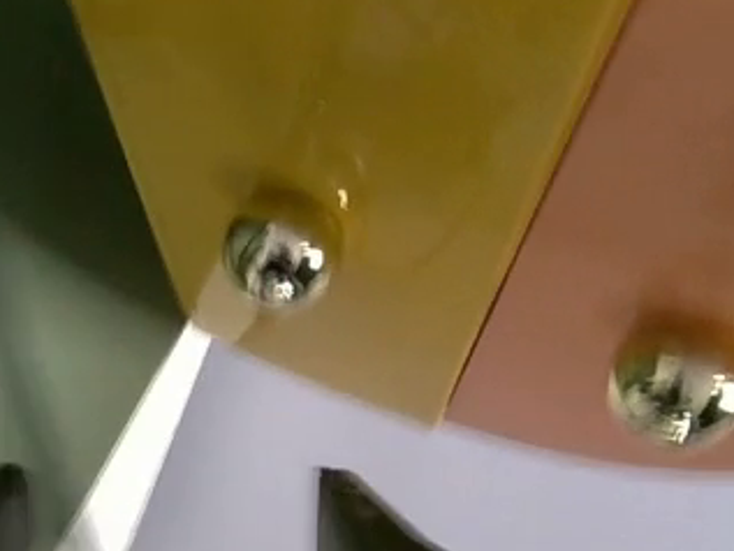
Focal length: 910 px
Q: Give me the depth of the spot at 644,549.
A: 68.1 cm
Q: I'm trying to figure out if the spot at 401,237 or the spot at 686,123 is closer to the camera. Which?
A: the spot at 686,123
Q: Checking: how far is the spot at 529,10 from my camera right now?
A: 11.6 cm
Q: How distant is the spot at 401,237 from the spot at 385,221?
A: 0.5 cm
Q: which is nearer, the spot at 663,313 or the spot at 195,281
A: the spot at 663,313
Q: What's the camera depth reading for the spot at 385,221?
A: 16.9 cm
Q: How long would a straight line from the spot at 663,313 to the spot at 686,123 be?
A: 4.9 cm
